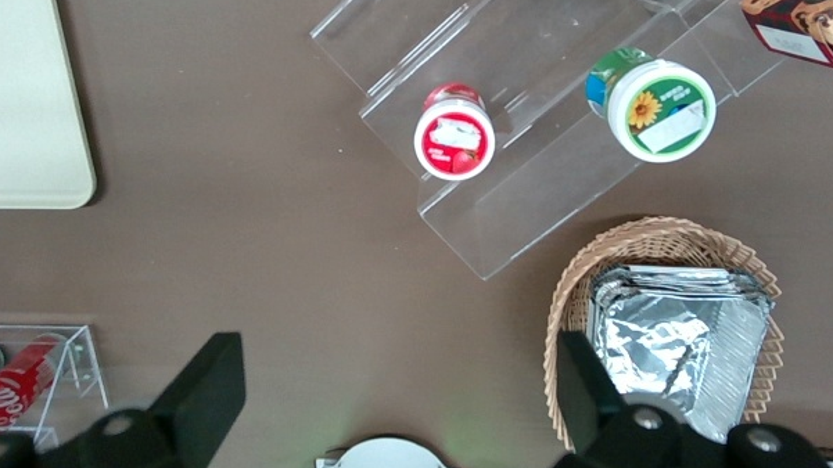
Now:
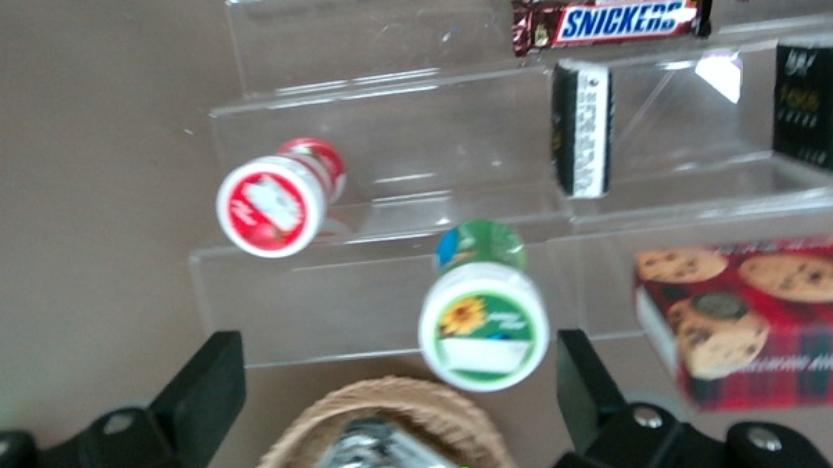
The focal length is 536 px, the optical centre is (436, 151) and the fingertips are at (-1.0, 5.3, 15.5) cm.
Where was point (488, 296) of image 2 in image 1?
[652, 86]
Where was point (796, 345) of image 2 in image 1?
out of view
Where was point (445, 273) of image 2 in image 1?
[609, 96]
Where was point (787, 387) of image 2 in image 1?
out of view
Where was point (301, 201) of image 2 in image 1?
[473, 121]
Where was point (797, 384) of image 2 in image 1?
out of view
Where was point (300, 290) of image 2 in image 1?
[505, 190]
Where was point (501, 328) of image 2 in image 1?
[675, 101]
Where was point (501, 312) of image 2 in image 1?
[667, 90]
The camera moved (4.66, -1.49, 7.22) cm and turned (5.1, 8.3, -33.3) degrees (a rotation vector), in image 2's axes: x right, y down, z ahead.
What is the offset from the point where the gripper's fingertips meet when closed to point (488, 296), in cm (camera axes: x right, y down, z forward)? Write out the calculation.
Same point in image 1: (652, 86)
Lens distortion: small
Corrected for the turn = (652, 86) rotated by (-5.1, -8.3, 33.3) degrees = (558, 235)
Disparity in x = 558 - 488 = 70 px
Pixels from centre = 558 - 436 = 122 px
Depth = (focal length * move right - pixels from centre * move ahead) / disparity = (536 * 4.66 - 122 * 7.22) / 70 = (2497.76 - 880.84) / 70 = 1616.92 / 70 = 23.1 cm
Right of the camera = (x - centre x) * depth / focal length = (488 - 436) * 23.1 / 536 = 2.2 cm
Down from the camera = (y - centre y) * depth / focal length = (296 - 151) * 23.1 / 536 = 6.2 cm
From the fingertips = (right, down, depth) - fingertips = (2.2, 6.2, 23.1) - (-1.0, 5.3, 15.5) = (3.2, 0.9, 7.6) cm
Between the fingers? no
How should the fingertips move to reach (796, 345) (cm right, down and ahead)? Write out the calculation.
Same point in image 1: out of view, so can't triangulate
Depth by eye ≈ 22.1 cm
Right of the camera ≈ 15.1 cm
Down from the camera ≈ 8.1 cm
From the fingertips = (right, down, depth) - fingertips = (15.1, 8.1, 22.1) - (-1.0, 5.3, 15.5) = (16.1, 2.8, 6.6) cm
Between the fingers? no
